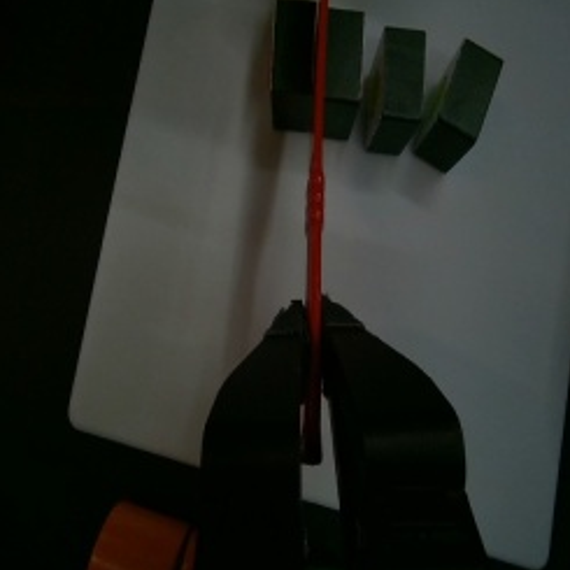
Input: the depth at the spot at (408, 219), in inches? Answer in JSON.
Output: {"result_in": 7.9}
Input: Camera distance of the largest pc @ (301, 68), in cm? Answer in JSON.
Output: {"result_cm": 16.8}
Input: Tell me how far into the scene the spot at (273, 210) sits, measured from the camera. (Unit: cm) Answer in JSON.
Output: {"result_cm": 20.1}
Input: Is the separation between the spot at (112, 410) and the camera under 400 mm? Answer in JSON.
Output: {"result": true}
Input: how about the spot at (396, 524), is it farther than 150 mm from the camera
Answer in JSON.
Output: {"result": false}
